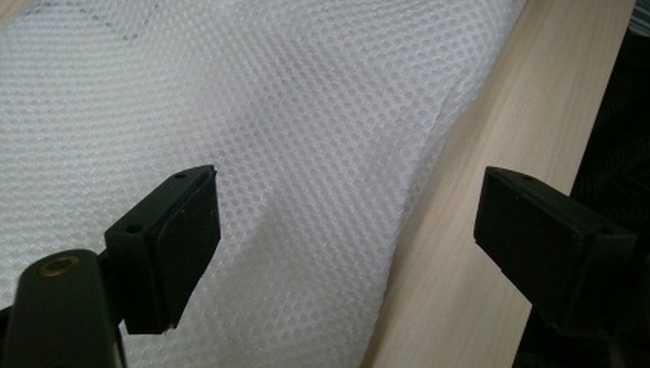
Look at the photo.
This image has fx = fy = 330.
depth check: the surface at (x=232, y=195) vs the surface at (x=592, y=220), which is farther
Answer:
The surface at (x=232, y=195)
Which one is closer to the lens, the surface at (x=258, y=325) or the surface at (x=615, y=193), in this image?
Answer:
The surface at (x=258, y=325)
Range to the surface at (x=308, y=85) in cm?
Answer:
15.3 centimeters
